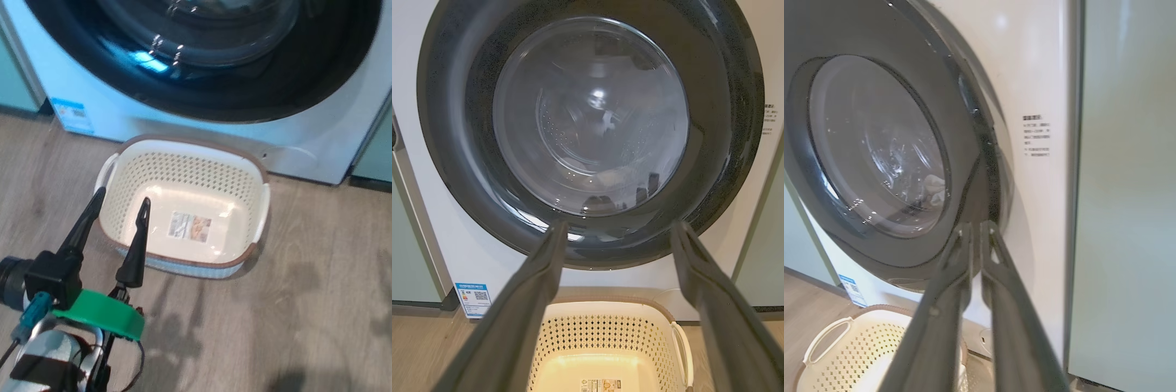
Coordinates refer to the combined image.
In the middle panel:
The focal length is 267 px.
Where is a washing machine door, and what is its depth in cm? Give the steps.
Pixel: (447, 135)
Edge pixels: (423, 135), (759, 135)
Size in the image = 759 − 423 = 336 px
Actual size ≈ 46.8 cm
Depth = focal length × actual size / size in the image = 267 × 46.8 / 336 = 37.2 cm
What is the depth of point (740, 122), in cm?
36.4
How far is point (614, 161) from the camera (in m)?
0.44
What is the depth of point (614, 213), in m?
0.46
